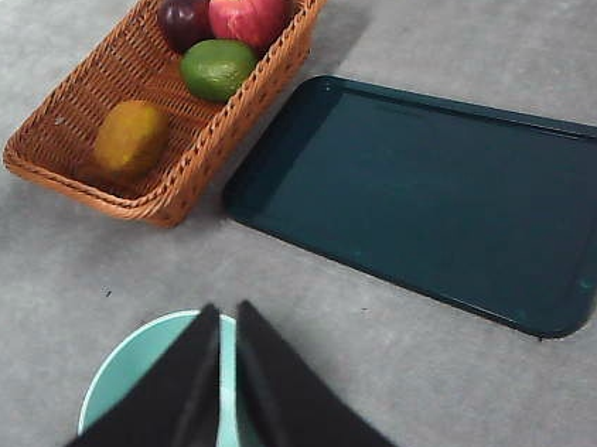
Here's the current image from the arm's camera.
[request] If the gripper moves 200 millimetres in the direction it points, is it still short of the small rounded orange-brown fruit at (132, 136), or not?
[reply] Yes.
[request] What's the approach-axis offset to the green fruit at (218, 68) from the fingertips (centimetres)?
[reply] 43.0 centimetres.
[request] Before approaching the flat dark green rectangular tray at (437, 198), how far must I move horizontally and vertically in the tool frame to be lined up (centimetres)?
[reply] Right 15.0 centimetres / down 11.0 centimetres.
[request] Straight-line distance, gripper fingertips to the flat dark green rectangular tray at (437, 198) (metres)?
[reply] 0.361 metres.
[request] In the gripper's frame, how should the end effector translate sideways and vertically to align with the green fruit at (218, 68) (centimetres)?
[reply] Left 0.6 centimetres / down 4.2 centimetres.
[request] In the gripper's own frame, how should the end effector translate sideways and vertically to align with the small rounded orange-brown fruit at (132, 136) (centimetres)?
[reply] Left 7.7 centimetres / down 9.2 centimetres.
